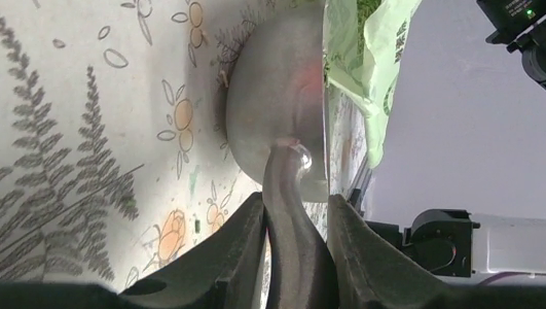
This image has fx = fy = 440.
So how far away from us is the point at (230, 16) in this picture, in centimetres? I'd say 19.0 centimetres.
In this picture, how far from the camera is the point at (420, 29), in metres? Close to 0.727 metres.
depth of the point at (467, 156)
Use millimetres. I'd say 769 millimetres.
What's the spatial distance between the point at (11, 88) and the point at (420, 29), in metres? I get 0.729 metres.
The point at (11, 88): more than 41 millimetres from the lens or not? Yes.
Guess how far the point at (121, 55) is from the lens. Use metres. Roughly 0.126 metres.
